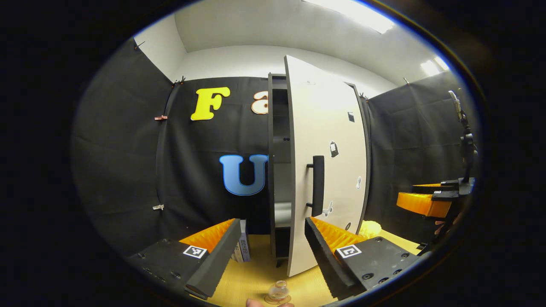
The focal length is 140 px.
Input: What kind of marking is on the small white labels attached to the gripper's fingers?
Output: They carry black-and-white square marker patterns.
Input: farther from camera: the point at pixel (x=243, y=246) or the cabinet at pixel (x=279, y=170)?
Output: Of the pair the point at pixel (x=243, y=246) and the cabinet at pixel (x=279, y=170), the one farther out is the cabinet.
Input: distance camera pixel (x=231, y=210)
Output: The photo places pixel (x=231, y=210) at a depth of 813 mm.
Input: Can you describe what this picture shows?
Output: A fisheye view shows a gripper with orange pads in front of a cabinet with its pale door open, with dark cloth and colourful letters behind it.
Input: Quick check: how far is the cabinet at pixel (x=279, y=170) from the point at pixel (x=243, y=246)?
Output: The cabinet at pixel (x=279, y=170) and the point at pixel (x=243, y=246) sit about 460 mm from each other.
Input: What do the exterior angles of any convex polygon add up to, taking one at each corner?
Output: They always add up to 360 degrees.
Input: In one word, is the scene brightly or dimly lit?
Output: Brightly
